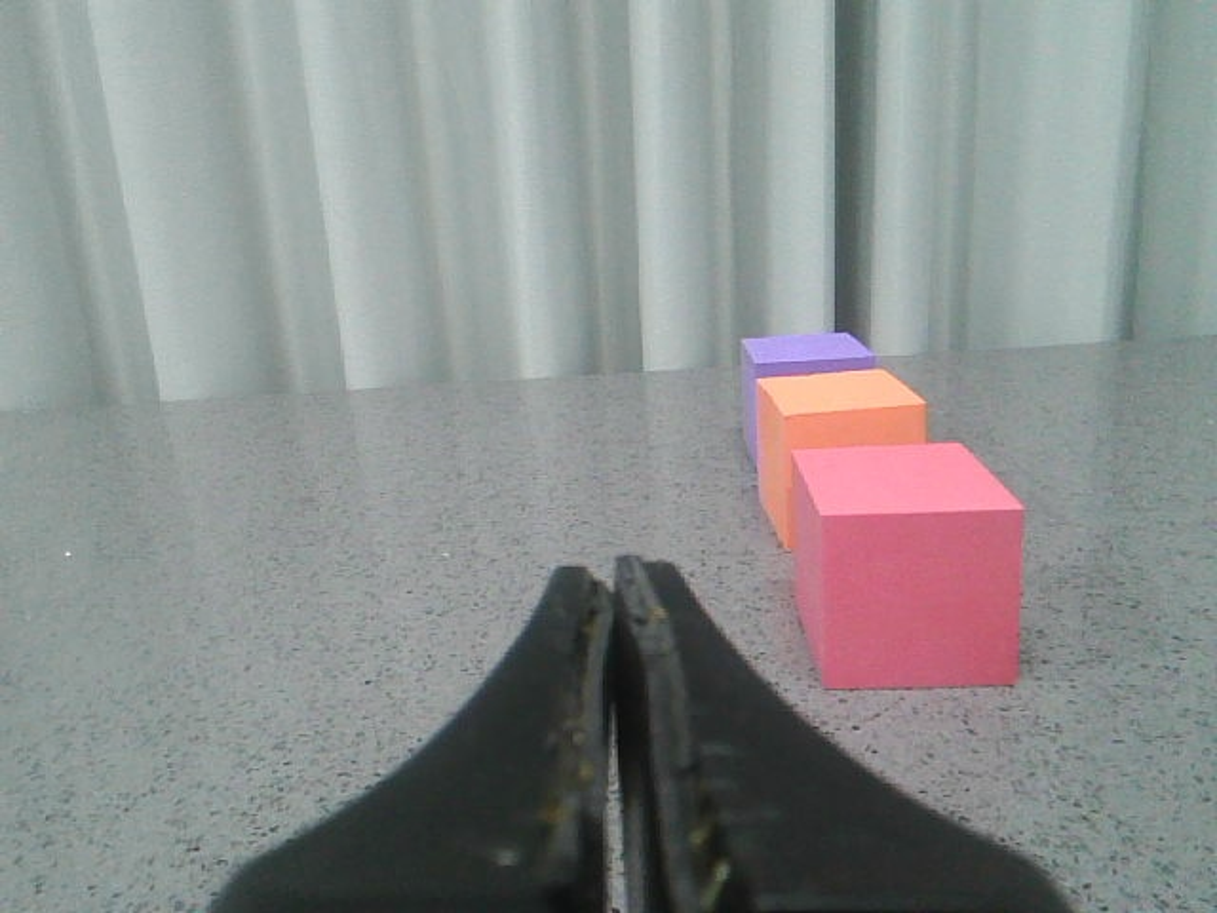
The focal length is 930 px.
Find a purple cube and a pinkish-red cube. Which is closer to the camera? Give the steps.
Purple cube: pixel (767, 356), depth: about 48.0 cm
Pinkish-red cube: pixel (906, 527), depth: about 27.9 cm
Comparison: 27.9 < 48.0
Answer: pinkish-red cube
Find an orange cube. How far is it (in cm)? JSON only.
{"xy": [847, 407], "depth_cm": 37.8}
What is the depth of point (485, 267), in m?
0.712
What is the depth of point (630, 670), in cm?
10.2
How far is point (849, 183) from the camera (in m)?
0.698
